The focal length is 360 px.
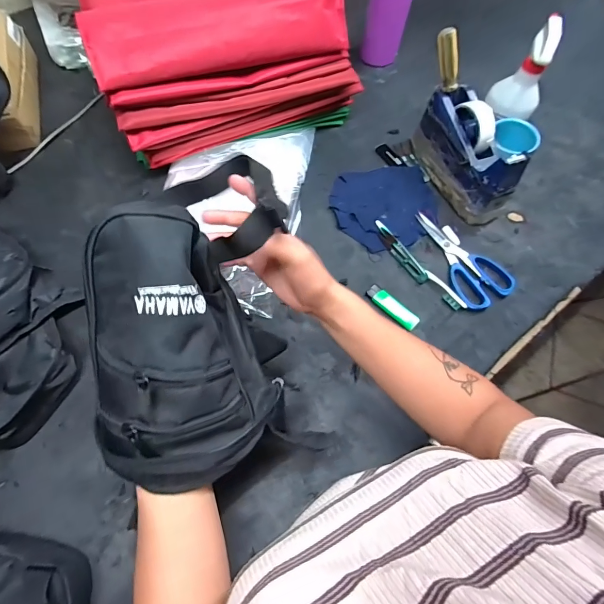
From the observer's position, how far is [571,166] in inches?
25.39

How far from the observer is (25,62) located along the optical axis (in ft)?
1.95

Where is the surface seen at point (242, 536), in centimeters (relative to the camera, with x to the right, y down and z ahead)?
(-6.8, 25.8, 41.6)

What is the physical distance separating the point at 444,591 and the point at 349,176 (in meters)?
0.56

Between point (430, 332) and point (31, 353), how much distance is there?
0.53m

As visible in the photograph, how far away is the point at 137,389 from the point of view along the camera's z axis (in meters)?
0.27

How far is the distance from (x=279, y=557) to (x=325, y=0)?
68.4 cm

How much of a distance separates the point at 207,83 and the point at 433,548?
1.943 feet

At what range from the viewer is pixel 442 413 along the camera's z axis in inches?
13.65

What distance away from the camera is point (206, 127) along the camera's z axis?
1.806 feet

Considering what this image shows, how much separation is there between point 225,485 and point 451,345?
34.6 centimetres

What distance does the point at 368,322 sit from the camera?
35.1cm

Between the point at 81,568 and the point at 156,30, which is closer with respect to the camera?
the point at 81,568

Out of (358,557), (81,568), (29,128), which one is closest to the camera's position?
(358,557)

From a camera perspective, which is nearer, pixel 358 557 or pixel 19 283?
pixel 358 557

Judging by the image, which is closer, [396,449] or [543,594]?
[543,594]

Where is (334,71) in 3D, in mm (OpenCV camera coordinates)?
(54, -384, 572)

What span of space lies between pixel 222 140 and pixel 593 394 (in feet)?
4.59

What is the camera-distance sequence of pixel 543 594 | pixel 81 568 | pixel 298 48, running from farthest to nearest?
pixel 298 48
pixel 81 568
pixel 543 594

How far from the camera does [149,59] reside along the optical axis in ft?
1.49

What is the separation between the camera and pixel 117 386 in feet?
0.92

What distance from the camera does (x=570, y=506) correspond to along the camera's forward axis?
209mm

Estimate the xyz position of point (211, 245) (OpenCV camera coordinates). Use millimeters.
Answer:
(-79, -50, 305)
